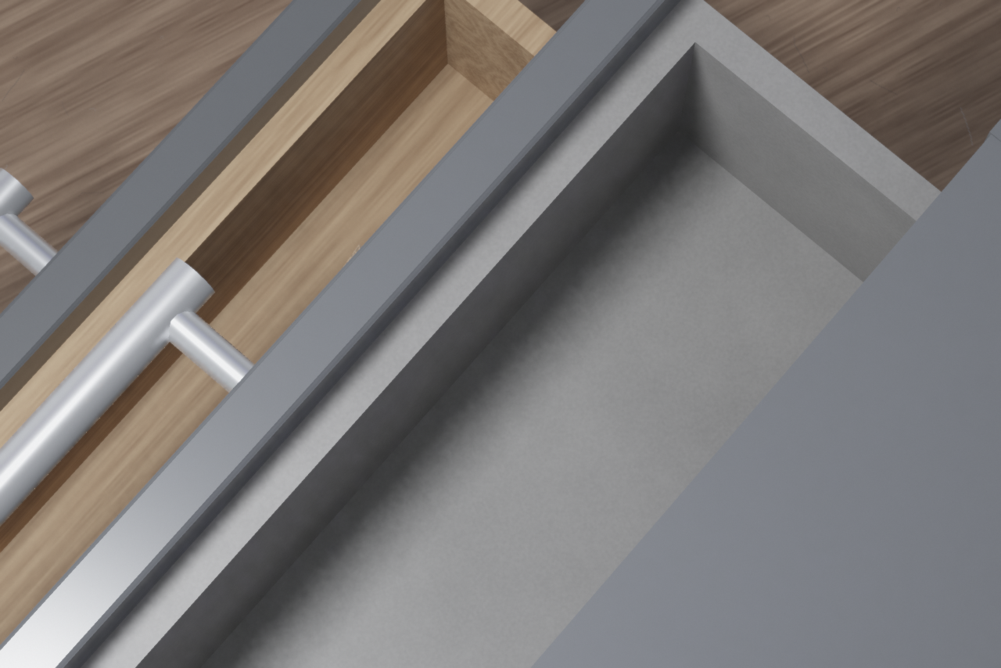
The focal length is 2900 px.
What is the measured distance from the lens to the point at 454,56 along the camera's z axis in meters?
0.73

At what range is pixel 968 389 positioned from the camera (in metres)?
0.55

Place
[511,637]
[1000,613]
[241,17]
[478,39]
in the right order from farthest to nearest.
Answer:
1. [241,17]
2. [478,39]
3. [511,637]
4. [1000,613]

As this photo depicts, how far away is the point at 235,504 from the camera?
0.57m

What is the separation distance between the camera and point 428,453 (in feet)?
2.07

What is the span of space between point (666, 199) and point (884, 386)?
0.11 metres

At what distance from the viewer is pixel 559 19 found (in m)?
0.86

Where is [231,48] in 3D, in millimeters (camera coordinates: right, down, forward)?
(-79, -84, 854)

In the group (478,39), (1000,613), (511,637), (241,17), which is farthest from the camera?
(241,17)

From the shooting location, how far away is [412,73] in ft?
2.37

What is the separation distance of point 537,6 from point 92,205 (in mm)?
143

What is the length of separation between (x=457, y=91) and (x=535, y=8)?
0.12 meters

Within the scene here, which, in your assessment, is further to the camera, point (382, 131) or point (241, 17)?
point (241, 17)

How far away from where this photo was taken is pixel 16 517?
70.5 cm

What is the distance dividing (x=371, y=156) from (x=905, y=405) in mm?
230

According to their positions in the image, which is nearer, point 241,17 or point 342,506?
point 342,506

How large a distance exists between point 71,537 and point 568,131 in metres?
0.20

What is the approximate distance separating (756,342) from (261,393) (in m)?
0.13

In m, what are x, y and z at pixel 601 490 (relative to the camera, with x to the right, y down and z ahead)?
(0.022, 0.034, 0.630)

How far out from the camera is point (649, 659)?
1.756ft

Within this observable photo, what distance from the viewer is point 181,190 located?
2.171 ft

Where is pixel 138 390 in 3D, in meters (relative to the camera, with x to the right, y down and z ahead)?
(-0.090, 0.014, 0.717)

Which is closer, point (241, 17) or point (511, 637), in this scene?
point (511, 637)
